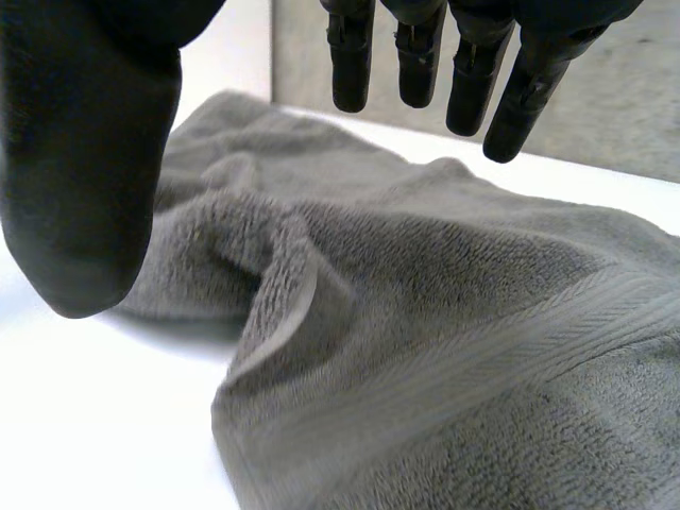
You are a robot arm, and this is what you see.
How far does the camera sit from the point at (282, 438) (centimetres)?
It's about 14.3 centimetres away.

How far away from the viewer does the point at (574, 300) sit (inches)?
Maybe 7.3 inches.

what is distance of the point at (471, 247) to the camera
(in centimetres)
Roughly 19.4 centimetres from the viewpoint.

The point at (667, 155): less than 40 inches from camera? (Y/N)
Y

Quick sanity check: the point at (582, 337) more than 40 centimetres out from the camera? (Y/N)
N

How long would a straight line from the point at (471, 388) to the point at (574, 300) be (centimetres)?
Roughly 6.6 centimetres.

